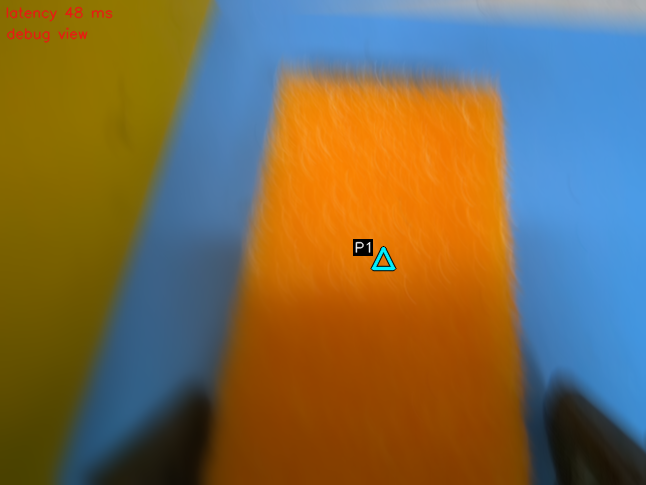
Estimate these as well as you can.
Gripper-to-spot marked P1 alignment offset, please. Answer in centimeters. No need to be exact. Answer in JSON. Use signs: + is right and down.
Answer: {"right_cm": 0, "down_cm": -3}
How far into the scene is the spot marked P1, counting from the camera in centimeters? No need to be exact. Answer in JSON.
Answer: {"estimate_cm": 9}
